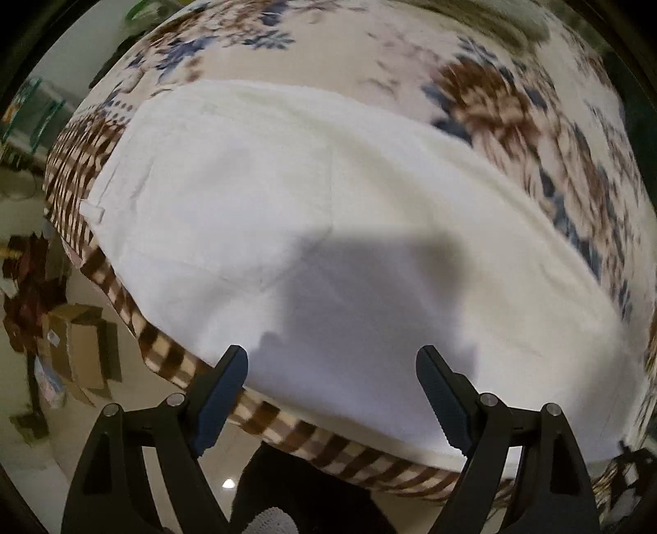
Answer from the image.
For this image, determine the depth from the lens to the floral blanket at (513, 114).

about 0.198 m

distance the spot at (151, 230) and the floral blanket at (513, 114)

about 0.413 m

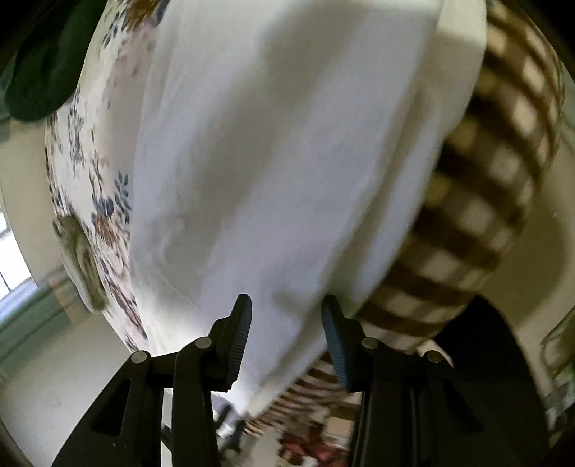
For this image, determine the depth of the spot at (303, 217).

about 0.104 m

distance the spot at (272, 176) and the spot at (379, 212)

about 0.053 m

